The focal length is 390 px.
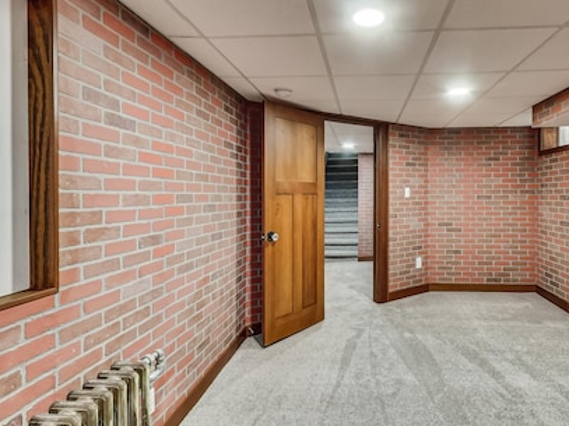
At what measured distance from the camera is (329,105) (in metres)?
3.82

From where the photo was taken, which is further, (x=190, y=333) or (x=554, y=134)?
(x=554, y=134)

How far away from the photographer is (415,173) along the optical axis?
5.10m

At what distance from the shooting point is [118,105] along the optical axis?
1935 mm

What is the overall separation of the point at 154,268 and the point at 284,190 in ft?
5.46

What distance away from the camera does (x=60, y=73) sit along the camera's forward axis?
1596 mm

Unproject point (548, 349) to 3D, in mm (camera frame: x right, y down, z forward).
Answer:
(2238, 1158, 2960)

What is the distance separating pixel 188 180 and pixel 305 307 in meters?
1.88

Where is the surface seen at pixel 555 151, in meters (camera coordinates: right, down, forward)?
(3.29, -0.75, 4.39)

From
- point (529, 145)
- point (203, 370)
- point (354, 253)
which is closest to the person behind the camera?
point (203, 370)

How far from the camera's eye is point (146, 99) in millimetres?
2168

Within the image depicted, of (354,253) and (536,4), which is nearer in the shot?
(536,4)

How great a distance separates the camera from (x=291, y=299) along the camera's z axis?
12.1 ft

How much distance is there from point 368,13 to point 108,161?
53.8 inches

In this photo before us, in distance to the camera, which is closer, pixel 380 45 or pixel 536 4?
pixel 536 4

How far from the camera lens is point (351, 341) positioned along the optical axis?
137 inches

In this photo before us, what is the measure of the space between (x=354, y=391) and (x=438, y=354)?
3.16 feet

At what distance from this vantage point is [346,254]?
8558 millimetres

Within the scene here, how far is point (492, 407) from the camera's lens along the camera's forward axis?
217 cm

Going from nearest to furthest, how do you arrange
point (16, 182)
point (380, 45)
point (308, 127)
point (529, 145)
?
point (16, 182), point (380, 45), point (308, 127), point (529, 145)

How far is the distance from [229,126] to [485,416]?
2.80 metres

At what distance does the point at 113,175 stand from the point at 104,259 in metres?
0.37

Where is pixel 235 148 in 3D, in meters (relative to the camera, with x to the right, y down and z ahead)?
(-0.39, -0.54, 3.49)
